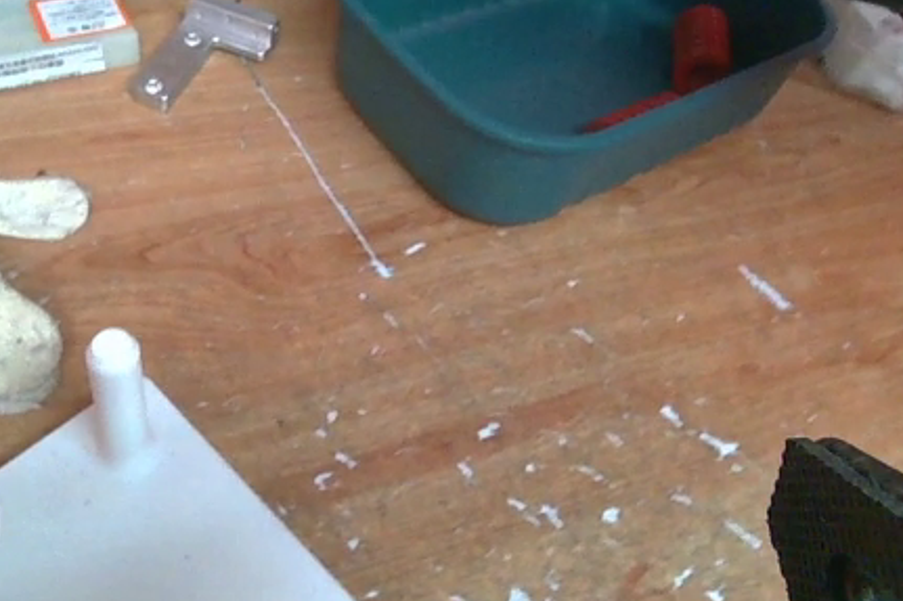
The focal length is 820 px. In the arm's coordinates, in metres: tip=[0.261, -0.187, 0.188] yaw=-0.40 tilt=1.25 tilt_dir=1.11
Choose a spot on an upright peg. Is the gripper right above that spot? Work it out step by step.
Upright peg: at (118, 380)
Spot straight below the gripper: below the image
Offset right in the image ≈ -0.052 m
Offset up in the image ≈ 0.075 m
Image right, in the arm's axes = (cos(yaw), sin(yaw)) = (cos(-0.40), sin(-0.40)) = (0.921, -0.389)
Image up, in the arm's axes = (-sin(yaw), cos(yaw)) = (0.389, 0.921)
Move = offset right × image right + offset up × image up = -0.052 × (0.921, -0.389) + 0.075 × (0.389, 0.921) = (-0.019, 0.089) m
New position = tip + move = (0.261, -0.187) + (-0.019, 0.089) = (0.242, -0.098) m
Distance to move = √((-0.019)² + 0.089²) = 0.091 m
Lined up (within 0.02 m)? 0.091 ≥ 0.02, so no
